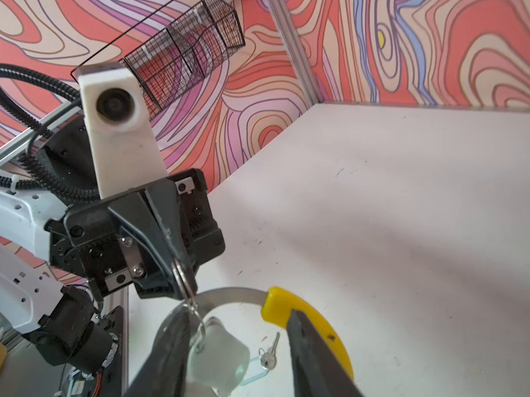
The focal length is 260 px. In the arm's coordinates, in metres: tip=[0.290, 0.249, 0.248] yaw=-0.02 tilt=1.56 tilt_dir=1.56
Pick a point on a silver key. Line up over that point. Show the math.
Silver key: pixel (269, 356)
Where the gripper would land: below the picture
Error right in the picture ≈ -0.079 m
Error up in the picture ≈ 0.126 m
Picture right, in the arm's axes = (cos(yaw), sin(yaw)) = (cos(-0.02), sin(-0.02)) = (1.000, -0.020)
Picture up, in the arm's axes = (-sin(yaw), cos(yaw)) = (0.020, 1.000)
Move = error right · picture right + error up · picture up = -0.079 · (1.000, -0.020) + 0.126 · (0.020, 1.000) = (-0.076, 0.128) m
New position = tip + move = (0.290, 0.249) + (-0.076, 0.128) = (0.214, 0.377) m
Length of the move = √((-0.076)² + 0.128²) = 0.149 m
Lined up already (within 0.02 m)? 0.149 ≥ 0.02, so no
